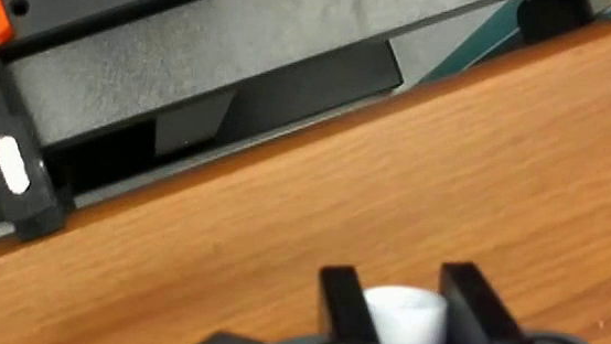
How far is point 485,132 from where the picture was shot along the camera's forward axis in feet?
1.025

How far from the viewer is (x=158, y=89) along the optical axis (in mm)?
314

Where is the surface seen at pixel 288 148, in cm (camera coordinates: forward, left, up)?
(30.1, 0.7, 0.9)

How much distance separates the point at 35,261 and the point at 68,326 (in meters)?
0.025

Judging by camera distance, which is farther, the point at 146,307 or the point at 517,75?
the point at 517,75

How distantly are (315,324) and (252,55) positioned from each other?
0.109 m

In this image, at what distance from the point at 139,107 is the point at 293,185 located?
0.069m

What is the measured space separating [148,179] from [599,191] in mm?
183

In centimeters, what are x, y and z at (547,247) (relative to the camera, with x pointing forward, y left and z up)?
(31.1, -9.2, -2.9)

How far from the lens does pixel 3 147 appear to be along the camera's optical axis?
10.15 inches

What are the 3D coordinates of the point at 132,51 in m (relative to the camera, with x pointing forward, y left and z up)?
(0.314, 0.067, 0.046)

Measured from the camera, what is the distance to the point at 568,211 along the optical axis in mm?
315

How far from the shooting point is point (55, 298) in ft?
0.904

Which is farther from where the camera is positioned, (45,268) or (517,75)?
(517,75)

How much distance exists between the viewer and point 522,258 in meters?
0.308

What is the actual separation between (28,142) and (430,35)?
0.183 m

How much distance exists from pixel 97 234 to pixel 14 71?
7.4cm

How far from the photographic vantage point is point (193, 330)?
283mm

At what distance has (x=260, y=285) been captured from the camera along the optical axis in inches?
11.38

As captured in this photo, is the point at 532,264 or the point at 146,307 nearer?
the point at 146,307

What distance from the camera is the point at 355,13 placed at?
0.333 metres
